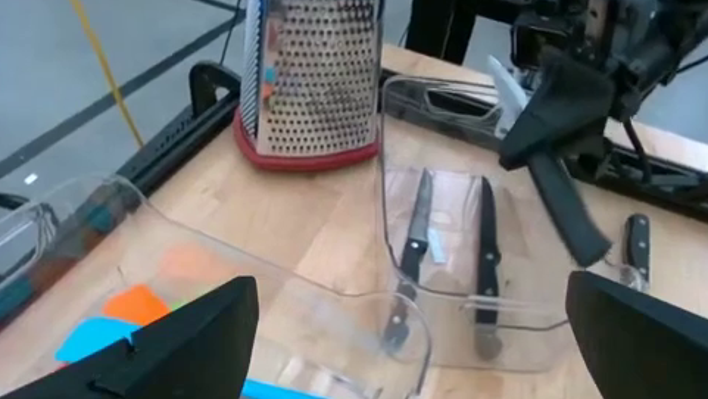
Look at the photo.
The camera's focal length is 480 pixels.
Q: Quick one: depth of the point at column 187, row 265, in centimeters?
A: 39.8 cm
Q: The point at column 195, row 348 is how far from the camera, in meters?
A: 0.077 m
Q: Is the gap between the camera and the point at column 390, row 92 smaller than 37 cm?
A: no
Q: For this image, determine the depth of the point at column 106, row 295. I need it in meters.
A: 0.367 m
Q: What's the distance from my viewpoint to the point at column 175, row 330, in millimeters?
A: 77 mm
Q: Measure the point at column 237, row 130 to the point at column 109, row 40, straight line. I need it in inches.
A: 89.5 in
